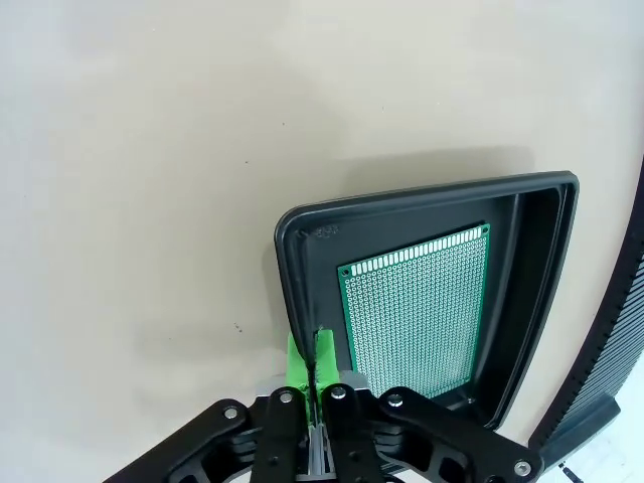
Q: is the board seen at 418,311 behind point 139,97 depth-wise
A: yes
Q: is the tray wall seen at 302,263 behind point 531,453 depth-wise
A: yes
Q: is point 463,205 behind point 130,122 depth-wise
A: yes
Q: is point 242,286 behind point 149,144 depth-wise
A: yes
Q: Find the depth of point 215,196. Report lengths in millimeters.
A: 122
